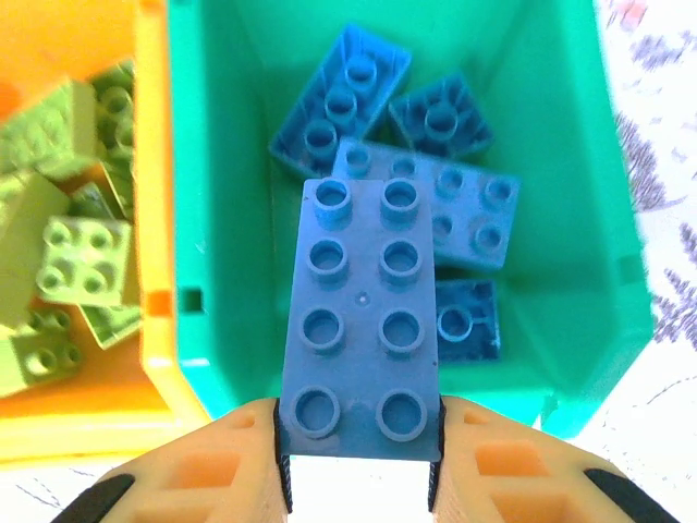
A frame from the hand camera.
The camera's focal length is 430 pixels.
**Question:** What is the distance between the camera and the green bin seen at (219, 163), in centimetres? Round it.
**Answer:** Its depth is about 12 centimetres.

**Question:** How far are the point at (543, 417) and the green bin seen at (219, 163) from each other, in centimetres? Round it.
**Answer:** I get 13 centimetres.

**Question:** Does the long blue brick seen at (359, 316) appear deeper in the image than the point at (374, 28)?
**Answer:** no

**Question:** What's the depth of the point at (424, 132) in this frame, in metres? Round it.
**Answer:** Around 0.17 metres.

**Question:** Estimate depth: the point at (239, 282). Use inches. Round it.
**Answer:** Roughly 5 inches from the viewpoint.

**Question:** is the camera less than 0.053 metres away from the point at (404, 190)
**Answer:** no

